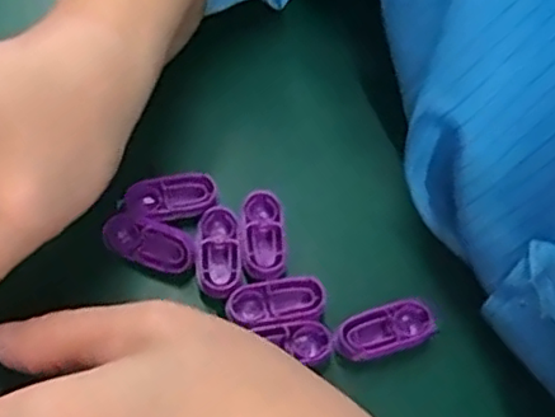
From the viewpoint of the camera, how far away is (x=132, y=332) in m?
0.19

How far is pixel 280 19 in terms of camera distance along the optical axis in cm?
33.5

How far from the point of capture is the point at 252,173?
0.29 metres

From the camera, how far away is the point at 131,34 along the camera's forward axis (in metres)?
0.23

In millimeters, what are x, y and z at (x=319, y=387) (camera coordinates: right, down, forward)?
(10, 45, 183)

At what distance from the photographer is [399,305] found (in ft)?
0.86

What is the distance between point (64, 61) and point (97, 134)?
0.02 metres

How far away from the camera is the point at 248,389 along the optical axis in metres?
0.17

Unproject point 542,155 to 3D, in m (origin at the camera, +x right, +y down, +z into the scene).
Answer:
(0.078, -0.014, 0.231)

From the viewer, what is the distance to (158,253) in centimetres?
26.3

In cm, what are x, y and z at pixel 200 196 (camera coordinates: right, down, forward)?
(-2.9, -0.4, 27.6)

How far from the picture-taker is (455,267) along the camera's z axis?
0.27m

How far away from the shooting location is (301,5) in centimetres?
33.9
